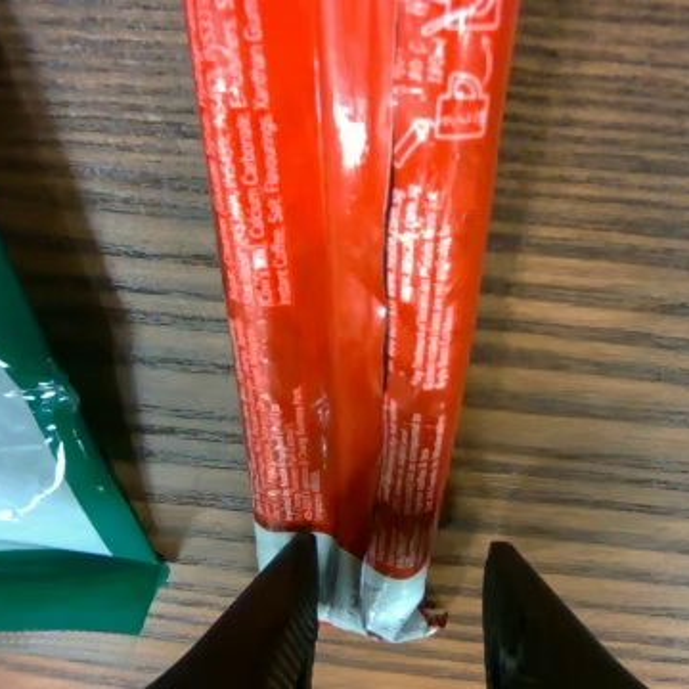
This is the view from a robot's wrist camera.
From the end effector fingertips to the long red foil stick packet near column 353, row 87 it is 7 cm.
